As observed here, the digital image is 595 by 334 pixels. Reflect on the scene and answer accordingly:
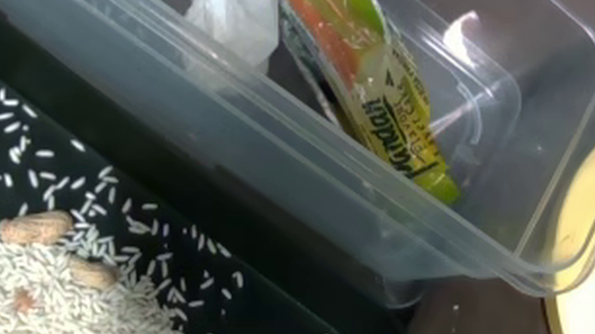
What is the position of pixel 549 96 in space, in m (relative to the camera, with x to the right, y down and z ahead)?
(0.115, -0.032, 0.302)

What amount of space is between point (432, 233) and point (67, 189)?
14.7 cm

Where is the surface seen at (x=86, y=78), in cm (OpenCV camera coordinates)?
(-8.1, -3.4, 24.4)

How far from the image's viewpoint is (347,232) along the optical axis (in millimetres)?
251

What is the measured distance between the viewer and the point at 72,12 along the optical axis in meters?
0.212

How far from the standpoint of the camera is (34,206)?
0.247m

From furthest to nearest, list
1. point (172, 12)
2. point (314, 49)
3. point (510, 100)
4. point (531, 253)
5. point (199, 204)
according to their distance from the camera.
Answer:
point (510, 100) → point (314, 49) → point (199, 204) → point (531, 253) → point (172, 12)

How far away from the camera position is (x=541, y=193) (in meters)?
0.245

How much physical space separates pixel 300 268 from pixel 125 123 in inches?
3.63

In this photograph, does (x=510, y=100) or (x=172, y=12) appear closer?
(x=172, y=12)

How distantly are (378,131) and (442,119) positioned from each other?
46 millimetres

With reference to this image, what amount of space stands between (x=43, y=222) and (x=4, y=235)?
16 mm

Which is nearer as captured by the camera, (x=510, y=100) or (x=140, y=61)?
(x=140, y=61)

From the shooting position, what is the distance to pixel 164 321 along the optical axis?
0.251 m

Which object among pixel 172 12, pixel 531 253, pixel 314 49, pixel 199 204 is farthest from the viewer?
pixel 314 49

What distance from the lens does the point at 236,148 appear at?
0.759 ft

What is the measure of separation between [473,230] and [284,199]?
8.1cm

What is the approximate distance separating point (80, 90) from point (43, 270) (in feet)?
0.237

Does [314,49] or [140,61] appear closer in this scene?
[140,61]

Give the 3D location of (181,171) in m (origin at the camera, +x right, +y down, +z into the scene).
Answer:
(-0.047, 0.002, 0.254)

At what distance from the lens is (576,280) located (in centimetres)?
20.0

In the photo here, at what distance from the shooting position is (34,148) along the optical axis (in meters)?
0.254

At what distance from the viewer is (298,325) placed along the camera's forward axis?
0.886 feet
